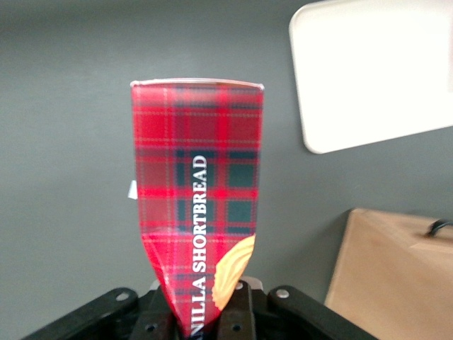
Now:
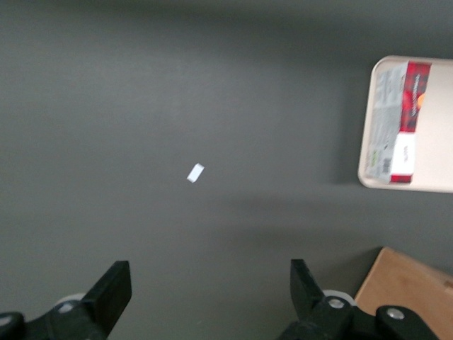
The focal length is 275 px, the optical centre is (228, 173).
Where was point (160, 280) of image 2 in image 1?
hidden
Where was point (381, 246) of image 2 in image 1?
[351, 208]
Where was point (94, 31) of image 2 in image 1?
out of view
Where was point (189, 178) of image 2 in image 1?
[130, 196]
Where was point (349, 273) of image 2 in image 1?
[324, 243]
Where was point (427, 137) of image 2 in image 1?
[368, 83]
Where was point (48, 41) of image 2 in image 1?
out of view
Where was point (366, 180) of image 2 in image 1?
[313, 147]
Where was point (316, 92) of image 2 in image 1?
[235, 68]
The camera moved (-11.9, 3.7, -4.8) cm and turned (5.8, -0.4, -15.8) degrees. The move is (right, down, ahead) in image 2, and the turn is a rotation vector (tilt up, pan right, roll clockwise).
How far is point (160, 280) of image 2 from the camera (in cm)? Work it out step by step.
Same point in image 1: hidden, so can't triangulate
Estimated depth ~ 62.6 cm
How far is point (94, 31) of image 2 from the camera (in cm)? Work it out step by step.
Same point in image 1: out of view, so can't triangulate
Estimated depth ~ 54.0 cm
